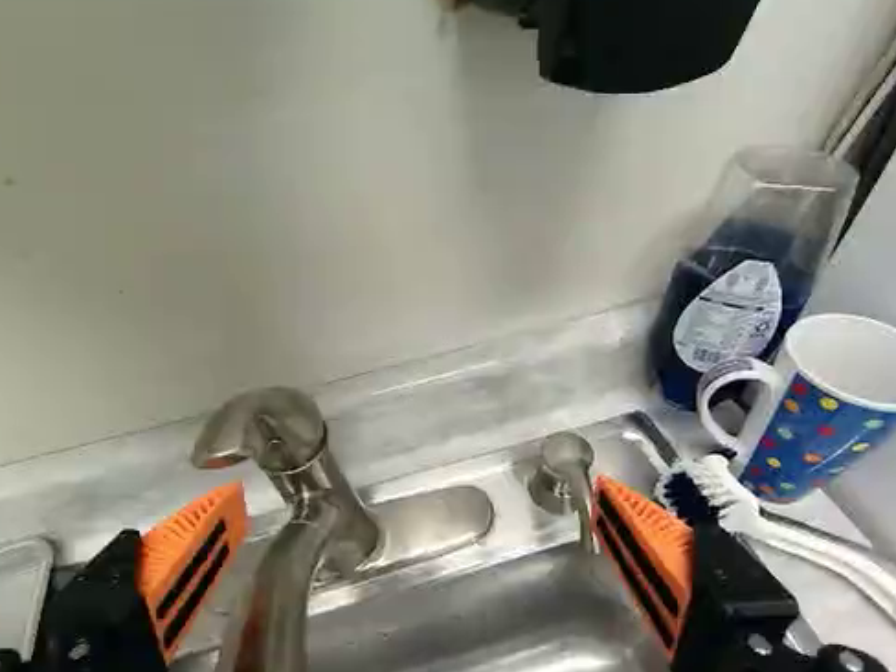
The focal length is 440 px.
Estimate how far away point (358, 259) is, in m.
0.313
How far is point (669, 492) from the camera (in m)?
0.361
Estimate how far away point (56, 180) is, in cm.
23.3
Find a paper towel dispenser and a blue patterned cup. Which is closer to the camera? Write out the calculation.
Paper towel dispenser: pixel (638, 10), depth ≈ 15.7 cm
Blue patterned cup: pixel (849, 377), depth ≈ 28.2 cm
Compare the depths: 15.7 < 28.2
Answer: paper towel dispenser
